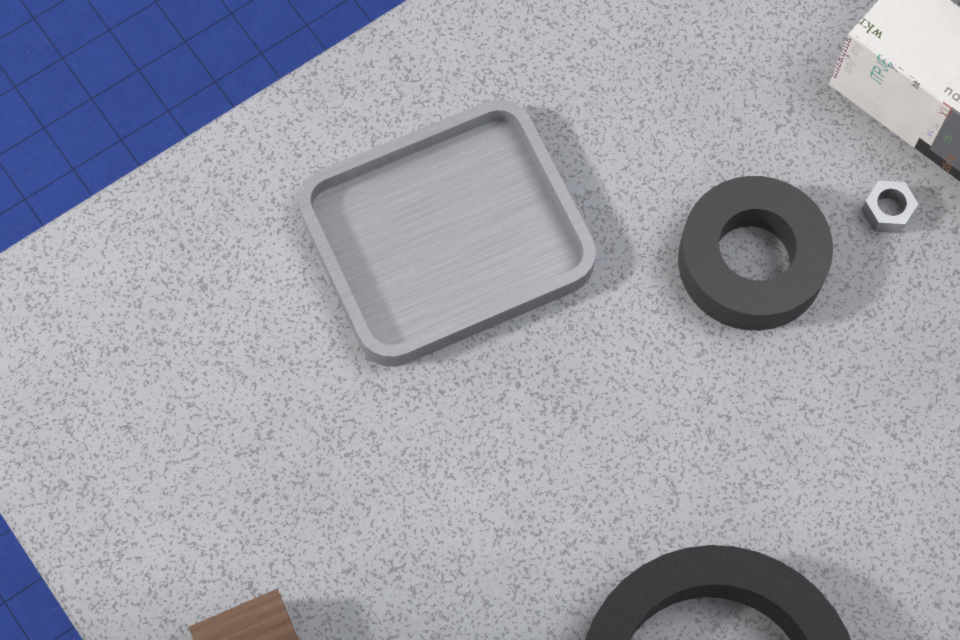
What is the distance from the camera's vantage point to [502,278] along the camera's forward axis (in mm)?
824

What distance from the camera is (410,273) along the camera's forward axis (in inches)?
32.46

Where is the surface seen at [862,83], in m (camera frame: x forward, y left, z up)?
(0.838, -0.163, 0.101)

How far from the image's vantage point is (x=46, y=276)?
82.6 cm

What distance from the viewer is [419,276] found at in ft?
2.704

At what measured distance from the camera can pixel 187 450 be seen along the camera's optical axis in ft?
2.626

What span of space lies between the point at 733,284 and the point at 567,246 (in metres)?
0.072

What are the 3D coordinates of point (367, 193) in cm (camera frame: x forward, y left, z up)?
(83.7, 4.8, 5.4)

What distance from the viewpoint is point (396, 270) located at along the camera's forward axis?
0.825 metres

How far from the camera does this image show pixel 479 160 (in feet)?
2.764

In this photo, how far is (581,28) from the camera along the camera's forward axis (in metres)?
0.868

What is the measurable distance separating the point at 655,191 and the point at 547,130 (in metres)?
0.054

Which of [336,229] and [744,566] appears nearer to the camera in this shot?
[744,566]

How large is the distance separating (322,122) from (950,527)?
1.027 ft

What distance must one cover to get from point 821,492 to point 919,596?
0.056 m

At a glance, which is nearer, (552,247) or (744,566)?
(744,566)

